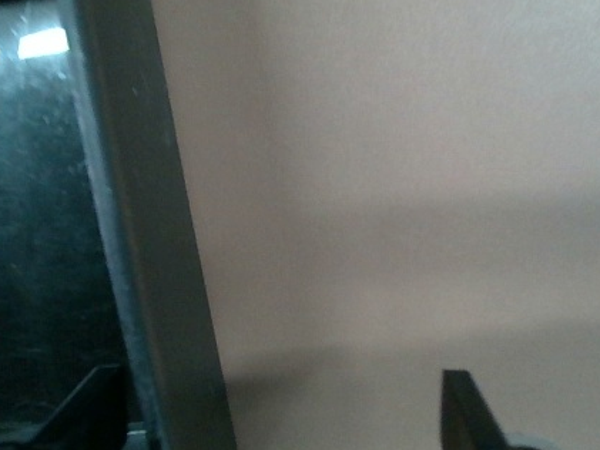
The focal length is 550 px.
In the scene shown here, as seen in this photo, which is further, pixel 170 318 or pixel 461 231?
pixel 461 231

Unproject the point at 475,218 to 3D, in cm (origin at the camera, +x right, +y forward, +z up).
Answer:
(6.7, 20.9, 0.3)

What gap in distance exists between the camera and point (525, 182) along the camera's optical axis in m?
0.207

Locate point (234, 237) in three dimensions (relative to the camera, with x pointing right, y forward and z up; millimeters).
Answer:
(-25, 211, -4)

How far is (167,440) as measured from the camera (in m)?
0.117

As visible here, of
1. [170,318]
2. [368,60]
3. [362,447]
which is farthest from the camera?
[362,447]

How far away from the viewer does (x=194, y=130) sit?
20.5 centimetres

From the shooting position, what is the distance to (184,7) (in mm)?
198

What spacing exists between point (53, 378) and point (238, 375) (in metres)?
0.070

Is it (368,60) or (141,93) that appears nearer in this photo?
(141,93)

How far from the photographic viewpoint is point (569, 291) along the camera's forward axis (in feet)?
0.701

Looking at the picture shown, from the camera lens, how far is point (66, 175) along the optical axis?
20.6cm

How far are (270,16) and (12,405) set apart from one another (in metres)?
0.177

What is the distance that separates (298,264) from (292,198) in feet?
0.083

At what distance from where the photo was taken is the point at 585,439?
22.4 cm

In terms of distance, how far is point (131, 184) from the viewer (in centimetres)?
11.7

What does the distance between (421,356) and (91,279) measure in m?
0.130

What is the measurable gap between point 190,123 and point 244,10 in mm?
46

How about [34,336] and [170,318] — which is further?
[34,336]

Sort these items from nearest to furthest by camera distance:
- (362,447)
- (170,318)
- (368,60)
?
(170,318), (368,60), (362,447)

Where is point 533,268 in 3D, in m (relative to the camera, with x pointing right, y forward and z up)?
(0.091, 0.212, -0.017)

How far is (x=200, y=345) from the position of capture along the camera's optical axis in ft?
0.584

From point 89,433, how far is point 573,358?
17.9 centimetres
